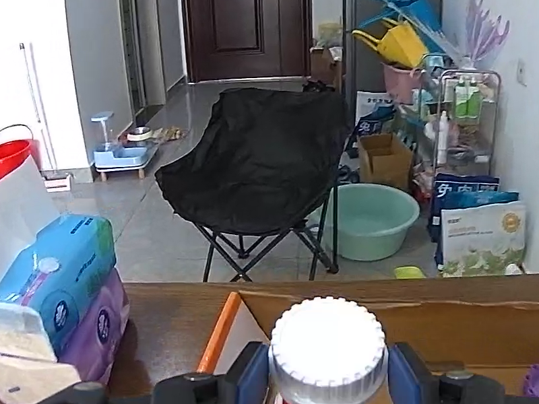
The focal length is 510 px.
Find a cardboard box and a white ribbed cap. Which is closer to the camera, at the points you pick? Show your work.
Cardboard box: pixel (383, 153), depth ≈ 231.8 cm
White ribbed cap: pixel (327, 348), depth ≈ 14.4 cm
Depths: 14.4 < 231.8
Closer to the camera: white ribbed cap
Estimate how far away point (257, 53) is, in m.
4.408
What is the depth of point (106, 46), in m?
2.722
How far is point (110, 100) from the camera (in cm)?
284.9
